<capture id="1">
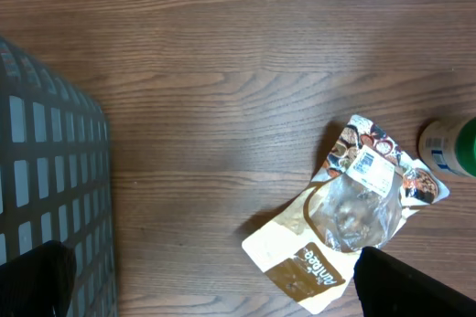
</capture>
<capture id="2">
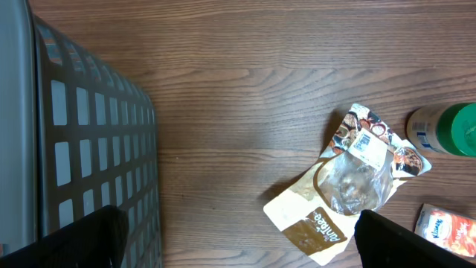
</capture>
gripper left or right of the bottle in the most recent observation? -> Left.
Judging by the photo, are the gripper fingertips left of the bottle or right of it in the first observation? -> Left.
